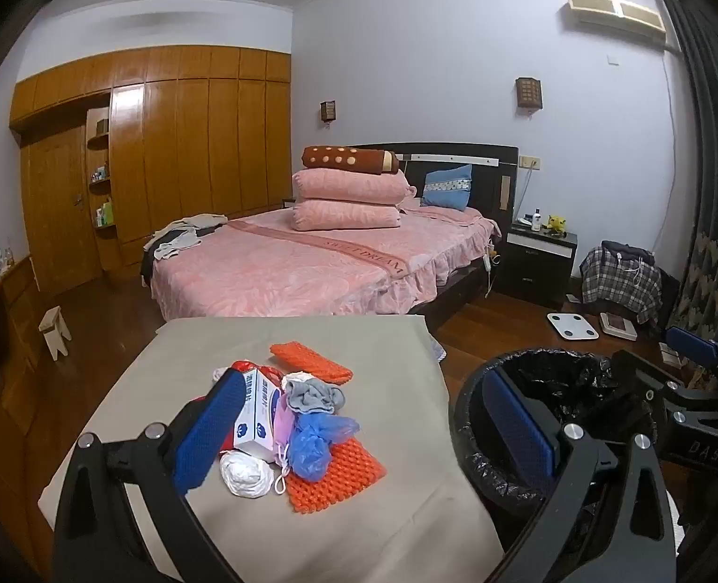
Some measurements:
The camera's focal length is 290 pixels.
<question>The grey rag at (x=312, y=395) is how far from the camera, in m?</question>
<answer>0.325 meters.</answer>
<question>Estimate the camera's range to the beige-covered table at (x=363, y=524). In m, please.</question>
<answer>It's 0.216 meters away.</answer>
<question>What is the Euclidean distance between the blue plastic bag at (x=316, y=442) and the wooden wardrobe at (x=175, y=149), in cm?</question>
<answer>I get 329.2 centimeters.</answer>
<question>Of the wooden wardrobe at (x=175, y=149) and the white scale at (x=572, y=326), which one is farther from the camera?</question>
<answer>Probably the wooden wardrobe.</answer>
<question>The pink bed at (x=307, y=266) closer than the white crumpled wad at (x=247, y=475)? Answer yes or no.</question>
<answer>no</answer>
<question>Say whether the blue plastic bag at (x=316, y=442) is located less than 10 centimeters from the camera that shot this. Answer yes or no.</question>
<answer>no</answer>
